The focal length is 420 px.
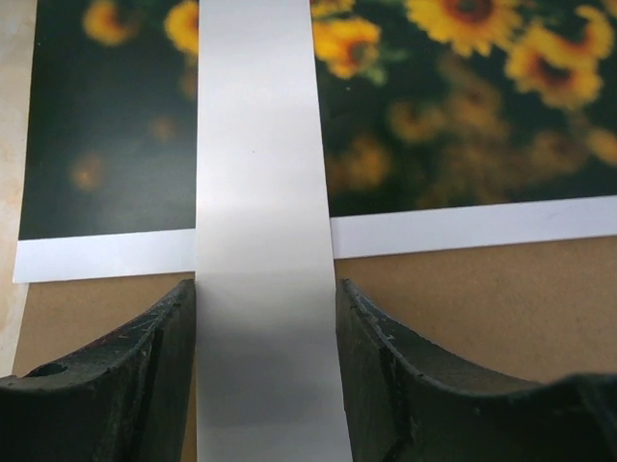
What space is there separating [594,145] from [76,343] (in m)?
0.223

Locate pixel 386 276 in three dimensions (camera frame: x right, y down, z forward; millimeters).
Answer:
(29, 17, 160)

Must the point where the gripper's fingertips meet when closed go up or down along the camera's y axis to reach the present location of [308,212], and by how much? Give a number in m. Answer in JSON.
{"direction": "up", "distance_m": 0.029}

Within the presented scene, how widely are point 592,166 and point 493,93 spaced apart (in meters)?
0.052

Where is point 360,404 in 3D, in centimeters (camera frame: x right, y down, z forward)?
(1.4, 4.7, 11.3)

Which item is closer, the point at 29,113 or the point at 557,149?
the point at 29,113

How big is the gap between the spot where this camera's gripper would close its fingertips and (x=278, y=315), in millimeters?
9

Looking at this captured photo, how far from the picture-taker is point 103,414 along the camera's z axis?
0.207 feet

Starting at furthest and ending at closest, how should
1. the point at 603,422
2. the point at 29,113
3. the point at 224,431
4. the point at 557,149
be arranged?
the point at 557,149 → the point at 29,113 → the point at 224,431 → the point at 603,422

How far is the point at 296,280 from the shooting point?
15.4cm

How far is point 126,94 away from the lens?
6.62 inches

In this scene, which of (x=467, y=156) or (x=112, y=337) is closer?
(x=112, y=337)

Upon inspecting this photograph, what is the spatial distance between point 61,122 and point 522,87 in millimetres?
198

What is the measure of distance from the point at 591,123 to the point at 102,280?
0.214 m

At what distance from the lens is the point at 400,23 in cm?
19.4

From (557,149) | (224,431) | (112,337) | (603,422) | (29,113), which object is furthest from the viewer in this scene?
(557,149)

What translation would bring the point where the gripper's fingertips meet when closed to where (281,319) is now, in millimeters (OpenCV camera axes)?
(5, 10, 1)

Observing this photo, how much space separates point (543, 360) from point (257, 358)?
4.15 inches

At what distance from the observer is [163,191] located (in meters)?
0.159

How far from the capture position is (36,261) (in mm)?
145

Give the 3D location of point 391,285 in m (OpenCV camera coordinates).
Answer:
(0.031, 0.021, 0.160)

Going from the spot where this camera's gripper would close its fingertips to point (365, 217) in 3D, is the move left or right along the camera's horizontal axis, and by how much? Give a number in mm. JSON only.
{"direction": "right", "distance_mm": 37}

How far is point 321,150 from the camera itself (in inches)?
6.71

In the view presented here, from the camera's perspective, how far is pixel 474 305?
0.161 metres

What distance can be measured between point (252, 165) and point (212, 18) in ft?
0.241

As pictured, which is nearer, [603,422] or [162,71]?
[603,422]

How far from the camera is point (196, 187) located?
0.527 ft
